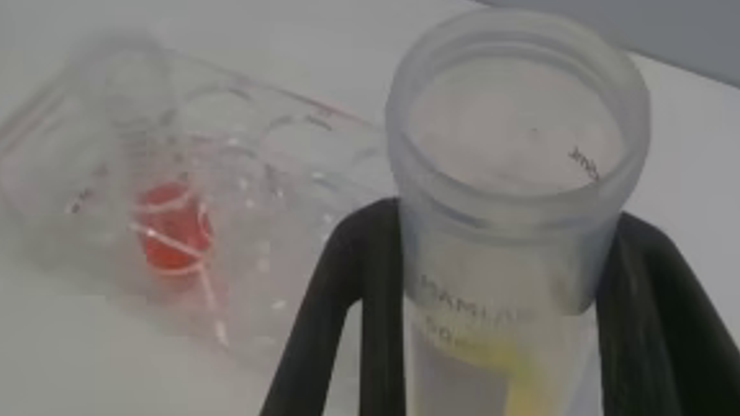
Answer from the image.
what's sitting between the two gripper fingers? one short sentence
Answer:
A translucent plastic tube with a wide round rim is between the gripper fingers.
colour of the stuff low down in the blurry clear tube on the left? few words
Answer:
red-orange
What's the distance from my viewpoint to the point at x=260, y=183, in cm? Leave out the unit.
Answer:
37.9
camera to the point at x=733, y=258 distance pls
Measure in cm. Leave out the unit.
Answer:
36.4
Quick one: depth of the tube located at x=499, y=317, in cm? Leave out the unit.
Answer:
11.6
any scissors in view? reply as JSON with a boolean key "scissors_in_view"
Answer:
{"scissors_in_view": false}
